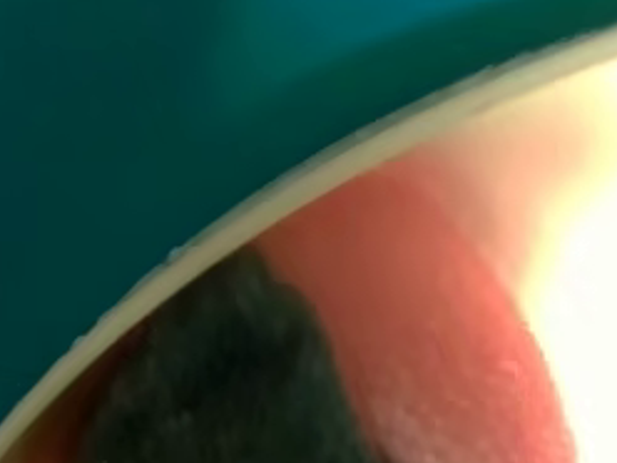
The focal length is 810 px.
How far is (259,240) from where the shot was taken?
0.316ft

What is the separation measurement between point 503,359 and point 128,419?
49 millimetres

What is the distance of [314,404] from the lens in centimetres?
9.3

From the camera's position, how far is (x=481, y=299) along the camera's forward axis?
0.108 metres

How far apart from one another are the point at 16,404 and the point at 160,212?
31mm

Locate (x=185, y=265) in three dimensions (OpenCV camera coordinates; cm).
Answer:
(-1.4, 0.4, 9.4)

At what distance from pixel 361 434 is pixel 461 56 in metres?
0.044

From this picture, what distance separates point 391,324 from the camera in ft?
0.328

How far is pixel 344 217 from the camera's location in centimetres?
10.1

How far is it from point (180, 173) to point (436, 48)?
31 millimetres

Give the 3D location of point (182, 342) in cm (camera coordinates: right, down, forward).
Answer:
(-1.4, 1.3, 9.1)

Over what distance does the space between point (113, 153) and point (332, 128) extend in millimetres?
25

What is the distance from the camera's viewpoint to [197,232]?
96mm

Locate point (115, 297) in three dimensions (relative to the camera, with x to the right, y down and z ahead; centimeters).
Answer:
(-2.3, 0.8, 9.5)

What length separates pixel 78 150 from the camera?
0.090 metres

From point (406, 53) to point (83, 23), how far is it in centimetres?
3.6

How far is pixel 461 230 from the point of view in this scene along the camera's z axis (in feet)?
0.350

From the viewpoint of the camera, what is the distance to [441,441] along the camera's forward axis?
0.102 meters
